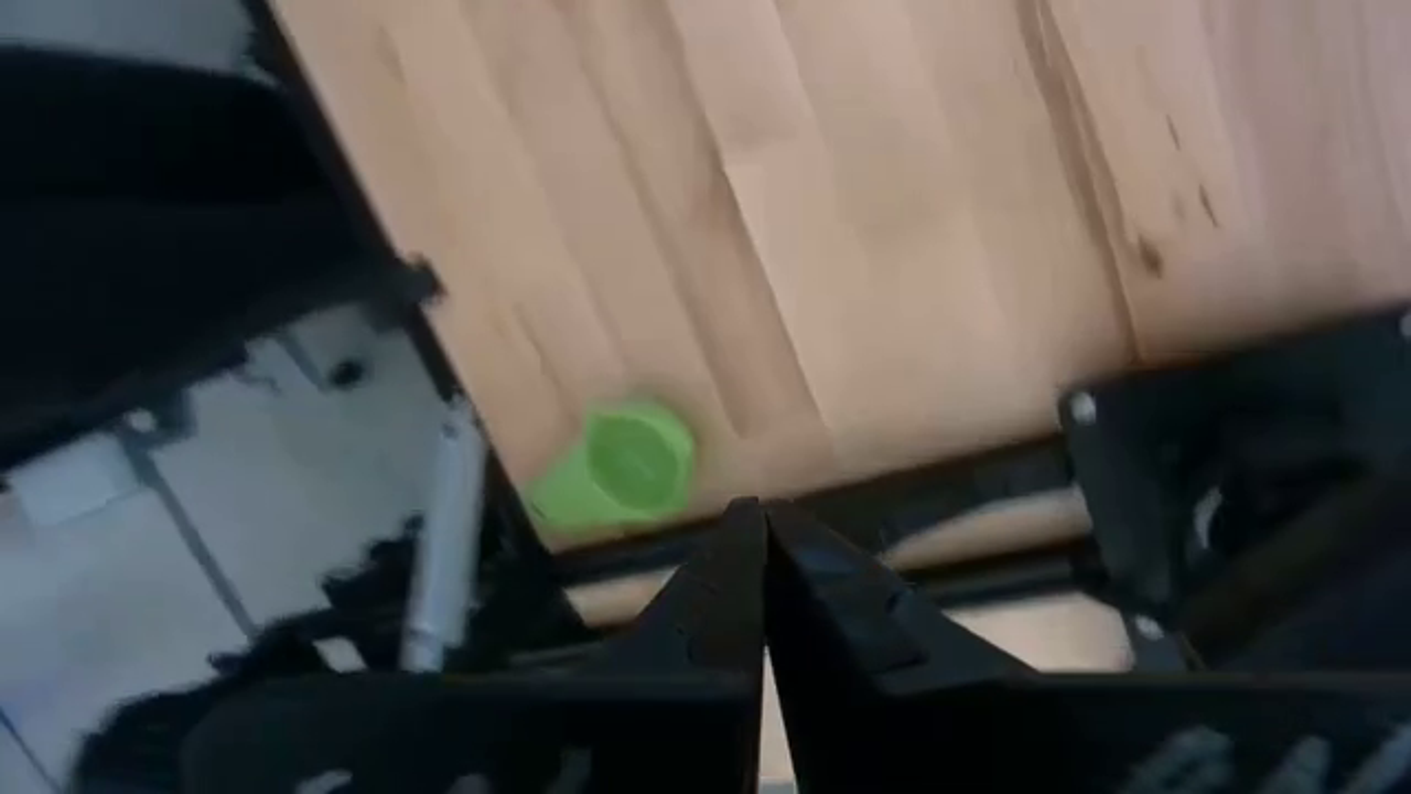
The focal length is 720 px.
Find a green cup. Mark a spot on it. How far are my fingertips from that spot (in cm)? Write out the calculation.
Where the fingertips would meet: pixel (768, 524), depth ~ 10.9 cm
Green cup: pixel (614, 481), depth ~ 37.3 cm
Ahead = object depth - fingertip depth = 37.3 - 10.9 = 26.4 cm
Right of the fingertips ~ -5.5 cm
Down from the fingertips ~ 2.3 cm
Straight-line distance = sqrt(ahead**2 + right**2 + down**2) = sqrt(26.4**2 + (-5.5)**2 + 2.3**2) = 27.1 cm
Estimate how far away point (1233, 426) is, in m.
0.258
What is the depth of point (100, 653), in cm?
137.1
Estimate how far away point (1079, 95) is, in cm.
27.2
